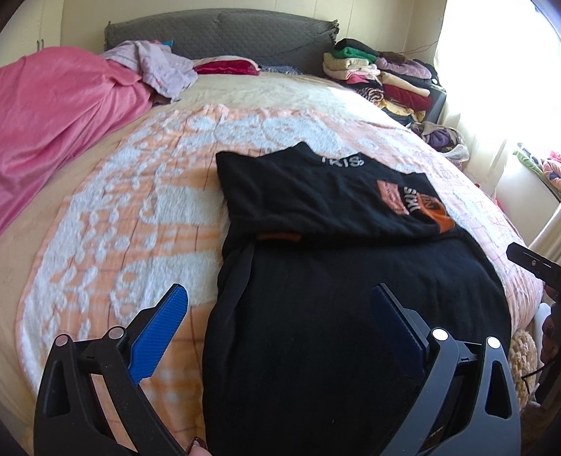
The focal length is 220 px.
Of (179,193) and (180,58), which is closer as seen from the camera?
(179,193)

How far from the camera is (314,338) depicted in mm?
155

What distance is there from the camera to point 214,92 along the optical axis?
760 millimetres

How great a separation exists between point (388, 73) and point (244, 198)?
186.1cm

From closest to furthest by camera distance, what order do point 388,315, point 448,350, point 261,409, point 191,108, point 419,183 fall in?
point 448,350 < point 388,315 < point 261,409 < point 419,183 < point 191,108

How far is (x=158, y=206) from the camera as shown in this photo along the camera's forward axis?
0.250 meters

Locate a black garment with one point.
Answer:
(332, 284)

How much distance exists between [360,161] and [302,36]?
189.7 centimetres

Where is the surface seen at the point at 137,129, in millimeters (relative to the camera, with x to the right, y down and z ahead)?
(-350, -242, 432)

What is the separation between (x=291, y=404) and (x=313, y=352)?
0.142 ft

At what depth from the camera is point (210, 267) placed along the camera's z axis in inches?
8.03

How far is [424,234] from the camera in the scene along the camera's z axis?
0.841 ft

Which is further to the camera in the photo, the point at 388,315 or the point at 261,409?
the point at 261,409

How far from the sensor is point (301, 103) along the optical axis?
2.427ft

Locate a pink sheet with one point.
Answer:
(47,131)

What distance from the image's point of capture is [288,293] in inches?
7.01

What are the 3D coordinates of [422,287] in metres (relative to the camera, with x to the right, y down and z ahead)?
(0.153, 0.064, 0.201)

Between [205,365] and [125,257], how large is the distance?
145 mm

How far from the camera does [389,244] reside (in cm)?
24.4
